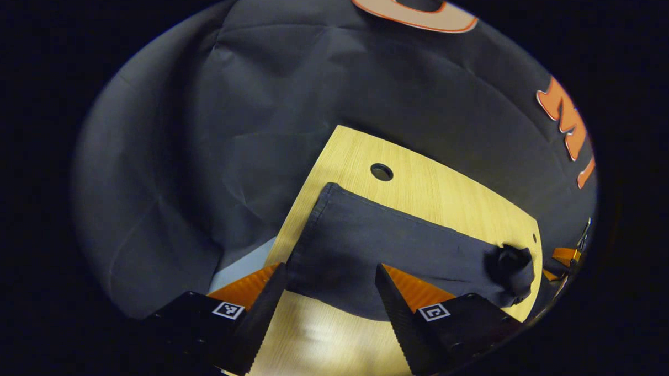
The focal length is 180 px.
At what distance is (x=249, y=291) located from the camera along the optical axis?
0.080m

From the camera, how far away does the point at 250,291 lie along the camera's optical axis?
81 millimetres

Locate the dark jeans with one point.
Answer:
[376,251]

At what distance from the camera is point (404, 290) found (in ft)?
0.287

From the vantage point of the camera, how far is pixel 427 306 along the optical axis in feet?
0.206

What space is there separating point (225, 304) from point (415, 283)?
117mm

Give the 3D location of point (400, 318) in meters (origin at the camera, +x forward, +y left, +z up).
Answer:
(0.070, -0.039, -0.085)

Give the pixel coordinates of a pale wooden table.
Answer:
[420,196]

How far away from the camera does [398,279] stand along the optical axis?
10.3 centimetres

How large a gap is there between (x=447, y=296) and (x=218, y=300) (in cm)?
13.0

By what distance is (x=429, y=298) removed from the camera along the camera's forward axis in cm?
7.2

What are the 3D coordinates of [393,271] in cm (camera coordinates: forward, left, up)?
(11.5, -4.5, -7.2)

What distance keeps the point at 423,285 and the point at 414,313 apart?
33mm

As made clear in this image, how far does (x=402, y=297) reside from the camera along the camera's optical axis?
80 mm

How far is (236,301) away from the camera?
0.217 ft
